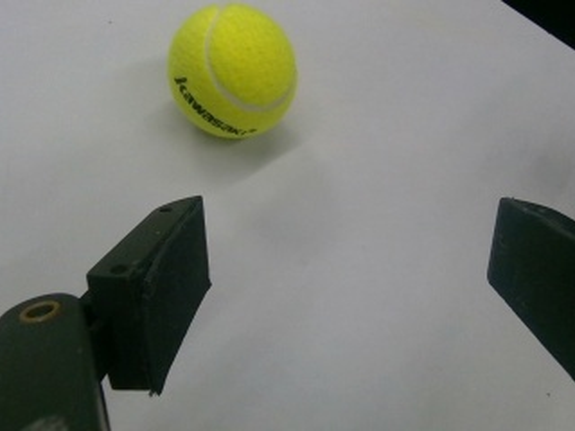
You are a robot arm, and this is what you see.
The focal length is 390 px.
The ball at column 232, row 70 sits 17.9 centimeters from the camera.
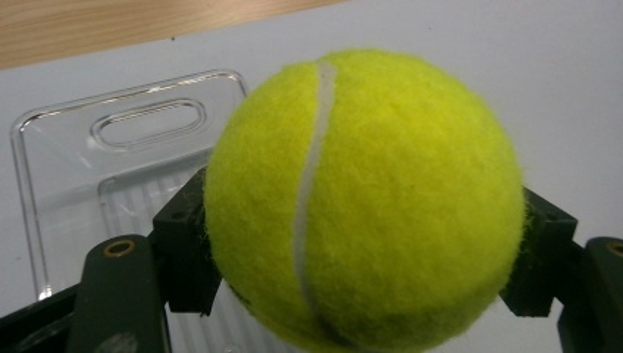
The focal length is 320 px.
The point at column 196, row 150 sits 22.7 centimeters from the camera.
